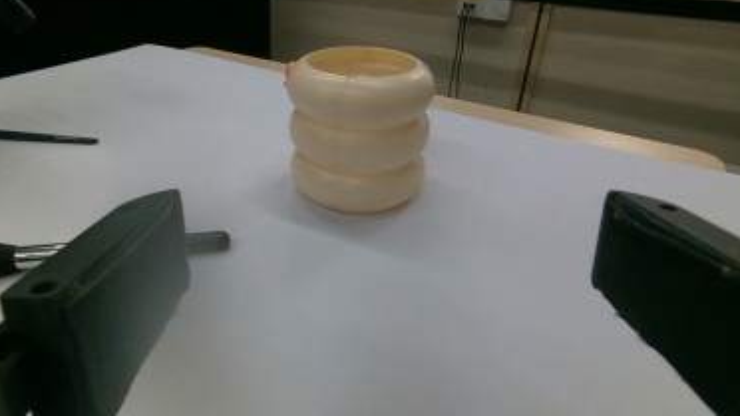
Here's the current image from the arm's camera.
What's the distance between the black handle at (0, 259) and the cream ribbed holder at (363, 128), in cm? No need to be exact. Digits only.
22
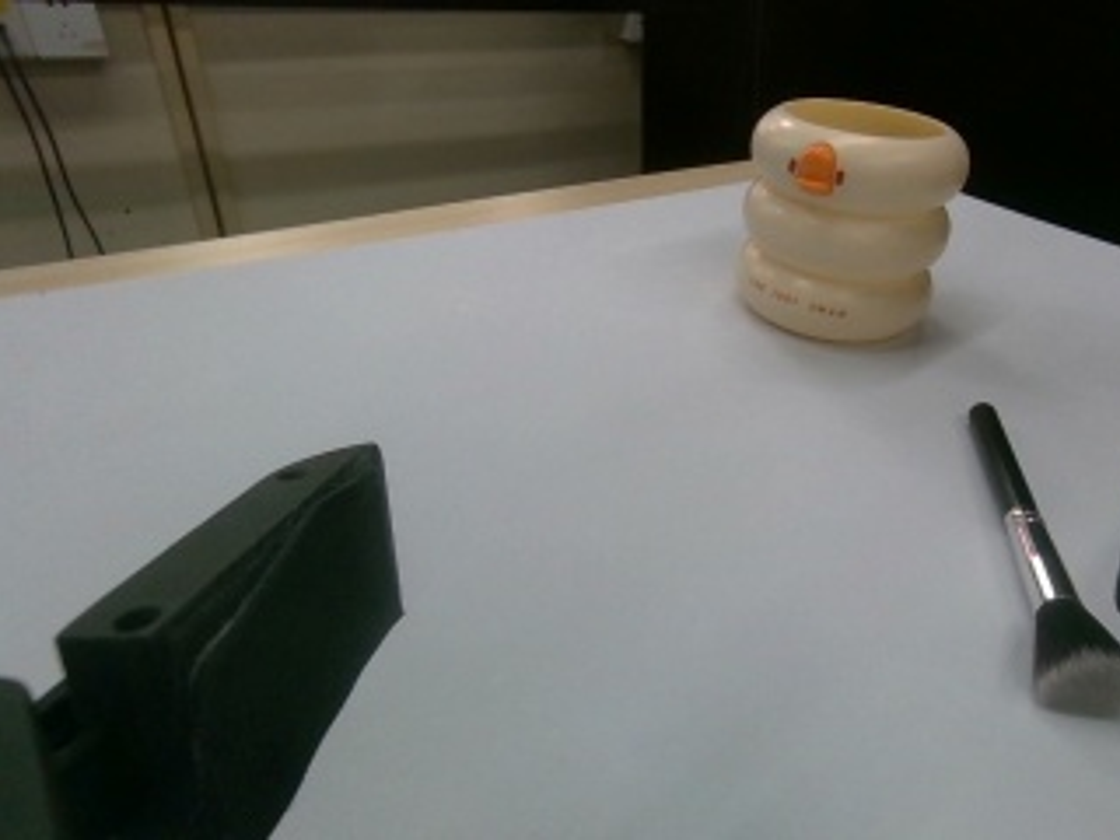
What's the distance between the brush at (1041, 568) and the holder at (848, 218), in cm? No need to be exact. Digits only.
18
